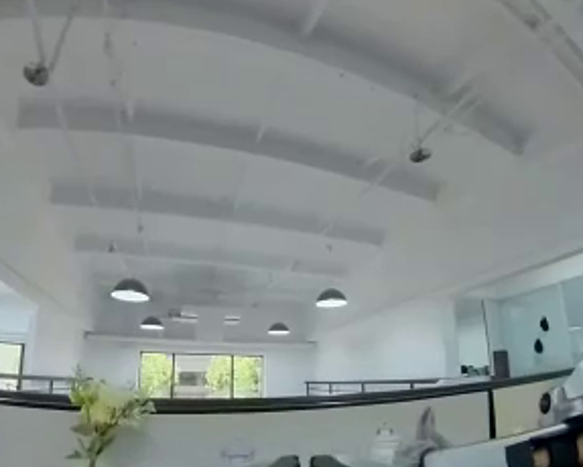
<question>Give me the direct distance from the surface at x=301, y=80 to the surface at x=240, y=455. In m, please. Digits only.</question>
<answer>3.15</answer>
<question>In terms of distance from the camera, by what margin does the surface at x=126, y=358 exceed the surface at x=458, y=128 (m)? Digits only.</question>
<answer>2.18</answer>
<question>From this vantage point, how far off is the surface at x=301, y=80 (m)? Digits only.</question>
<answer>2.97</answer>
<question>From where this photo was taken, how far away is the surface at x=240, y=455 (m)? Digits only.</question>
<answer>0.52</answer>
